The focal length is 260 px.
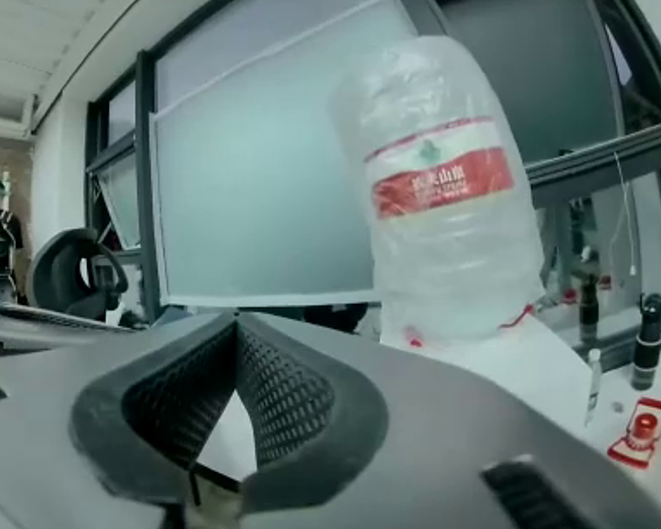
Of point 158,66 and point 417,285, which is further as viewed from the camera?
point 158,66

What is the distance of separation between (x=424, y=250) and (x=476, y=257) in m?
0.07

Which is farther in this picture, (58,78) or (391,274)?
(58,78)

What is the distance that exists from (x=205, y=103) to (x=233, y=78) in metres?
0.22

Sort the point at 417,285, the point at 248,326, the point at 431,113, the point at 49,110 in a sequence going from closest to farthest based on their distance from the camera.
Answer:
the point at 248,326
the point at 431,113
the point at 417,285
the point at 49,110

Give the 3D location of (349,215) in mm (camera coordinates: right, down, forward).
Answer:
(79, -188, 1050)

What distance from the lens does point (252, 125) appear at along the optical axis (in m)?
1.08

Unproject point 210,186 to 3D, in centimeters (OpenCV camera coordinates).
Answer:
(-61.0, -39.1, 120.9)

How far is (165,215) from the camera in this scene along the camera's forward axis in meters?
1.35

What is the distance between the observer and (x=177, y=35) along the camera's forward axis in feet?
3.57

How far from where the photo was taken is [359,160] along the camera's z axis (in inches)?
15.93

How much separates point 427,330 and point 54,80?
10.225 ft

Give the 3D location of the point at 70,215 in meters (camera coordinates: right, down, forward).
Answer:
(-2.056, -0.261, 1.409)

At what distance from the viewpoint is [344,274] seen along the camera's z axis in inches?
43.35

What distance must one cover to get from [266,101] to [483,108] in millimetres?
1045

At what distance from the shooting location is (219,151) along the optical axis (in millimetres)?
1159

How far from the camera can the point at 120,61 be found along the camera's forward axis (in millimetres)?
1138

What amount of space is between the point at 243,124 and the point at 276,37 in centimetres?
49.1

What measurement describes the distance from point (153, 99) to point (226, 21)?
0.76 metres

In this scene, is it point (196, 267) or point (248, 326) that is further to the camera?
point (196, 267)

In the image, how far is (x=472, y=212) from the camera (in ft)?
1.08

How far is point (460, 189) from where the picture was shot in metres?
0.33

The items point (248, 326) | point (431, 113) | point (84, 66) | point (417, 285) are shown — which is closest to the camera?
point (248, 326)
